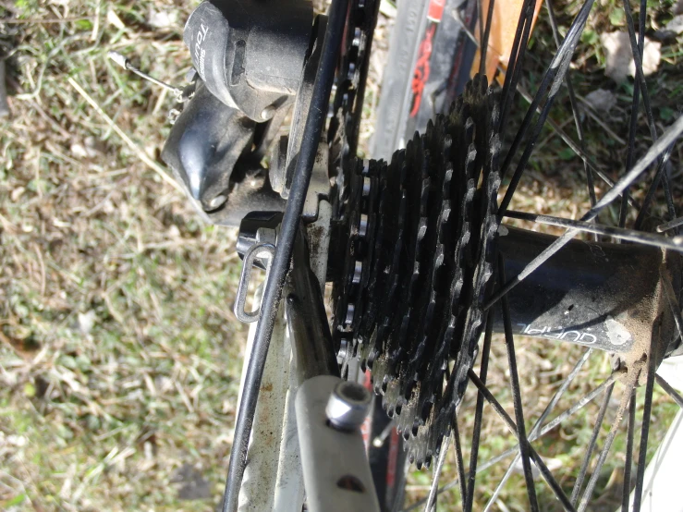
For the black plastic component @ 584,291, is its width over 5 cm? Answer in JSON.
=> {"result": false}
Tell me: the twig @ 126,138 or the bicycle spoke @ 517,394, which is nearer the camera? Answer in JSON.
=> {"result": "bicycle spoke"}
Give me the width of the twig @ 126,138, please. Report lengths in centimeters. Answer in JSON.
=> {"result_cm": 0.3}
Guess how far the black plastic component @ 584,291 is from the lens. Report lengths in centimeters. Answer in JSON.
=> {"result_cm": 30.2}
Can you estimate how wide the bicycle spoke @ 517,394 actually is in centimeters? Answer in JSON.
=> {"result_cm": 0.2}
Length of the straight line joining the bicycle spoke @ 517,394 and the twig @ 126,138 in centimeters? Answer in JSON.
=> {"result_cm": 27.5}
